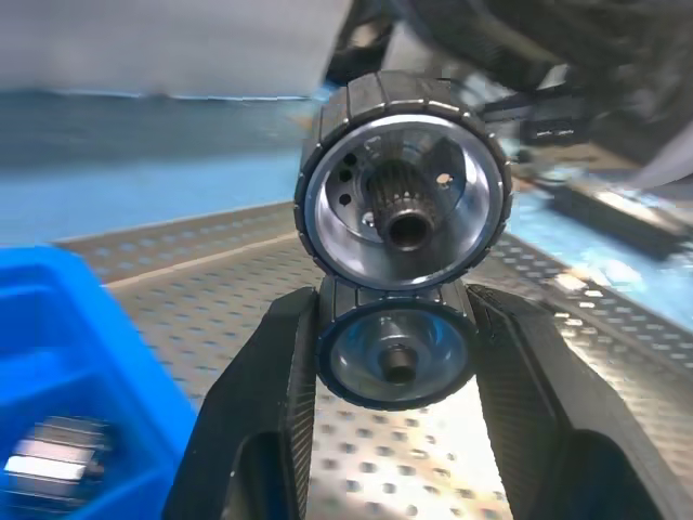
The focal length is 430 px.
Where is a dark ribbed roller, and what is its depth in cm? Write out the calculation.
Location: (405, 217)
Endpoints: (389, 161), (414, 249)
Span in pixels = sqrt((414 - 389)^2 + (249 - 161)^2) = 91 px
Actual span ≈ 1.8 cm
Distance from the camera = focal length * actual span / span in pixels = 430 * 1.8 / 91 = 8.5 cm
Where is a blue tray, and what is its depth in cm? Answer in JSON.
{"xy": [100, 378], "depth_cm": 18.6}
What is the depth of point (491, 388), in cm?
8.8
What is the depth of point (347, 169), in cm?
8.6
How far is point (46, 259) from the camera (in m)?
0.223
